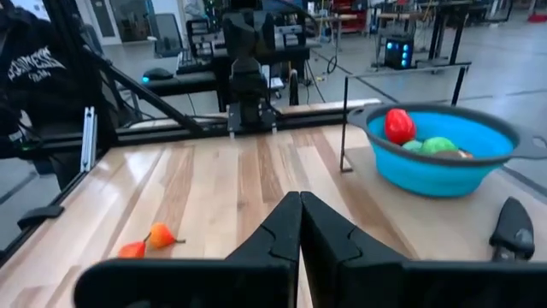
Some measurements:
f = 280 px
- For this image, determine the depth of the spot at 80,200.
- It's 0.503 meters away.
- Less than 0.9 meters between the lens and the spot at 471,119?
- yep
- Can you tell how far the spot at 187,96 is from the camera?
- I'd estimate 1.091 meters.
